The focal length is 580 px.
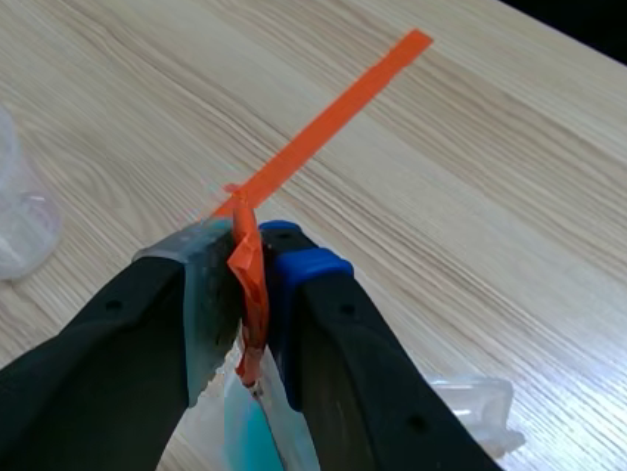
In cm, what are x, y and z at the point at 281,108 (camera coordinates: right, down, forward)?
(-2.4, -9.4, 42.7)

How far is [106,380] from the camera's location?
7.9cm

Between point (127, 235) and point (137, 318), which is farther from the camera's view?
point (127, 235)

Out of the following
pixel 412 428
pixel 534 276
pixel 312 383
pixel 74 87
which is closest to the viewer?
pixel 412 428

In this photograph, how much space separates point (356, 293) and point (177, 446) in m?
0.27

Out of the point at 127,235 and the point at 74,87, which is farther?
the point at 74,87

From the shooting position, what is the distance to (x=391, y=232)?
376mm

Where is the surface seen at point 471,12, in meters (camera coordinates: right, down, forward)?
(0.124, -0.176, 0.452)

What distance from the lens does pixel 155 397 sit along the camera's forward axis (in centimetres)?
9.5

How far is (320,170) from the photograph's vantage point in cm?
40.0

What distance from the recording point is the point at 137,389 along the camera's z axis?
0.09 metres

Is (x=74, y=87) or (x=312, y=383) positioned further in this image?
(x=74, y=87)

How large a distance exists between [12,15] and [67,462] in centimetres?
53.3

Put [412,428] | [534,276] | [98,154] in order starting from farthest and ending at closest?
1. [98,154]
2. [534,276]
3. [412,428]

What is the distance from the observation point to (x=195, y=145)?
418 mm

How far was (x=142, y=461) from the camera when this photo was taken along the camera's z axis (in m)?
0.09

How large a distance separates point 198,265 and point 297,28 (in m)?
0.39

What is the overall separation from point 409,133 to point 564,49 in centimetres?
13.9

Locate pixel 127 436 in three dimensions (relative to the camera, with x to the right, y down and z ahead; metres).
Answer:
(-0.028, 0.030, 0.086)

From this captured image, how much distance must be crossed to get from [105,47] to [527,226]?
1.169ft

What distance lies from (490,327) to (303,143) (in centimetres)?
17.7

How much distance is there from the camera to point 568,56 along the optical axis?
0.43 metres

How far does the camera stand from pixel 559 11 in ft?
1.73
